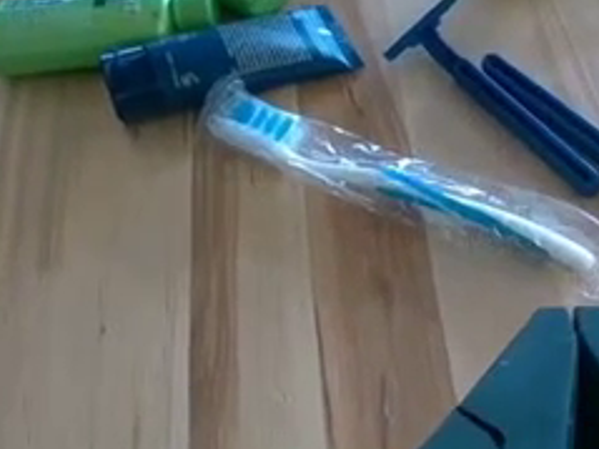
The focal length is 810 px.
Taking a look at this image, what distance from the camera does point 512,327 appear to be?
0.905ft

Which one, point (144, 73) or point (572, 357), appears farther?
point (144, 73)

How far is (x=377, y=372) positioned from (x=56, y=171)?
162 millimetres

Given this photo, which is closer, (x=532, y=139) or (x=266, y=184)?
(x=532, y=139)

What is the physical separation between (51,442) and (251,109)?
0.457 feet

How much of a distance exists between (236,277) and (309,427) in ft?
0.217

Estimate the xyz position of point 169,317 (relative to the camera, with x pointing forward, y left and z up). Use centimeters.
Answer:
(30.9, 4.4, -3.3)

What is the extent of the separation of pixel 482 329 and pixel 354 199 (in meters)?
0.075

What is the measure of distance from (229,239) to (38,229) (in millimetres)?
75

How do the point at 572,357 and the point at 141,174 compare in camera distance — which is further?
the point at 141,174

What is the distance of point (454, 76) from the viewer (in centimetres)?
34.1

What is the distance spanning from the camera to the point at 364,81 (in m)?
0.354

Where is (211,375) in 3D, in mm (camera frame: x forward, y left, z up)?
(293, 27, -51)

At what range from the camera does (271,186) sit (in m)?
0.333

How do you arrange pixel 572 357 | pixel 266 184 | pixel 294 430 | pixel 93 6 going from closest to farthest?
pixel 572 357, pixel 294 430, pixel 266 184, pixel 93 6

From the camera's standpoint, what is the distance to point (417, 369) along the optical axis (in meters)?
0.276

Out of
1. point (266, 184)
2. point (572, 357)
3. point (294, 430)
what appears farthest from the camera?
point (266, 184)

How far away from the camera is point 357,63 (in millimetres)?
357

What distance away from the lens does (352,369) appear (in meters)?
0.282

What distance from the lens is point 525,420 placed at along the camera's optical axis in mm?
70

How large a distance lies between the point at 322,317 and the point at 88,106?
15.1 centimetres

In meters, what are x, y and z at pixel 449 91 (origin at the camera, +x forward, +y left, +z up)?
(0.342, -0.064, 0.057)

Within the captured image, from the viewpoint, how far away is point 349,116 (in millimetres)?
345
